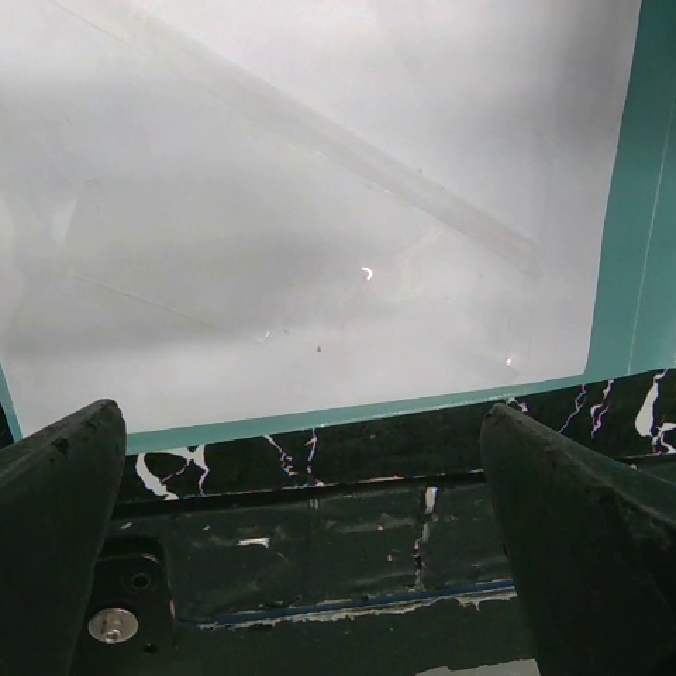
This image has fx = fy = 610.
Input: How far is the sheet located at (278, 186) from the end of the gripper fingers? Roughly is fine.
Output: 77 millimetres
